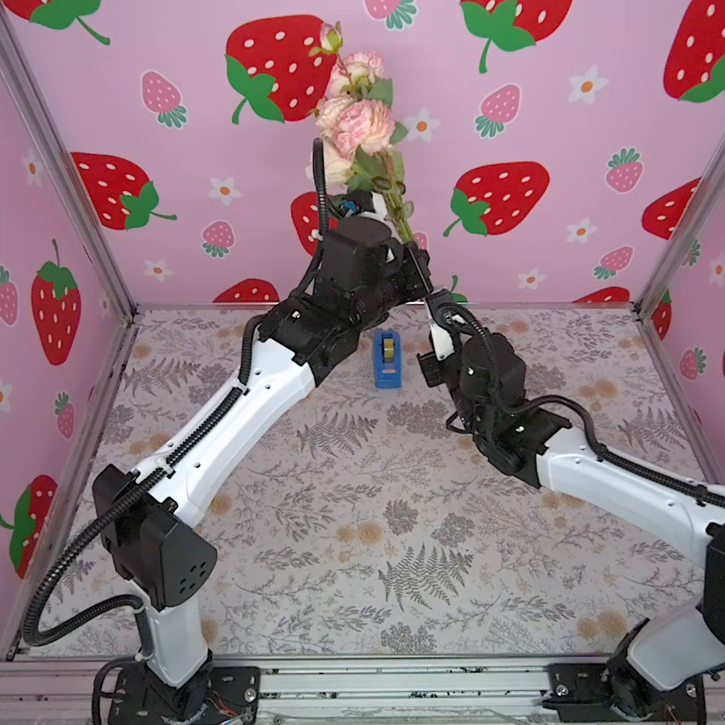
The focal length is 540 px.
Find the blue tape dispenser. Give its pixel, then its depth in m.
(388, 345), 1.085 m
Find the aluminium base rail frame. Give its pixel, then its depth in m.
(7, 716), 0.738 m
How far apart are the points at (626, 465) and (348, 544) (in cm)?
49.2
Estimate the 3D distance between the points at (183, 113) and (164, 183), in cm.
15.1
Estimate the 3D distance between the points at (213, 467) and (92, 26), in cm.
73.8
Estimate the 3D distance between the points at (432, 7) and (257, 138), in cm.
34.3
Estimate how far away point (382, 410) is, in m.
1.058
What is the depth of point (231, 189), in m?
1.043
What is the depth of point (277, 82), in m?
0.897
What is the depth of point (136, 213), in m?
1.078
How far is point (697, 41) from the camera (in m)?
0.852
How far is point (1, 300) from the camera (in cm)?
83.8
